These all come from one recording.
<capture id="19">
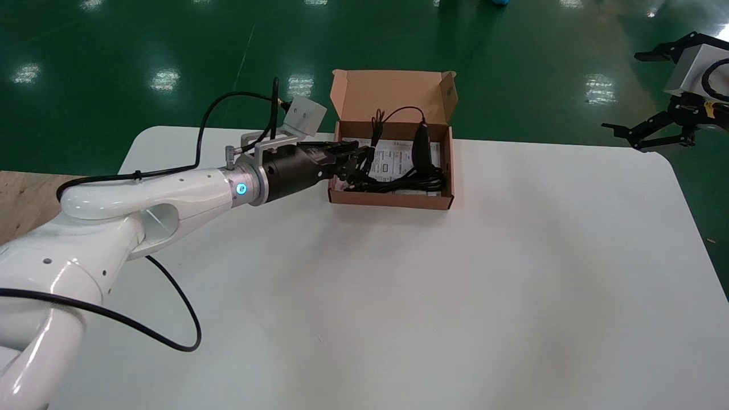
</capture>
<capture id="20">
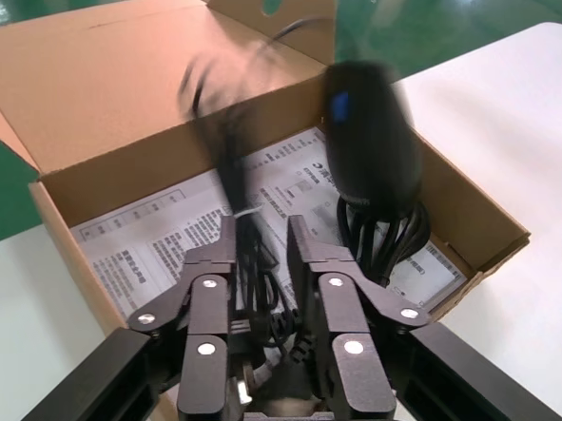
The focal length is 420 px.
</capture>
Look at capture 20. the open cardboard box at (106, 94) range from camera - 271 mm
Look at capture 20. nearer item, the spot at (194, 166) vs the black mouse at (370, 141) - The black mouse at (370, 141)
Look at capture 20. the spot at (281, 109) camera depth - 316 mm
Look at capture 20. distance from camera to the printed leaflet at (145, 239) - 264 mm
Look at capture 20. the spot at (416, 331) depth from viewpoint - 104 mm
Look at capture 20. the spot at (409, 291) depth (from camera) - 285 mm
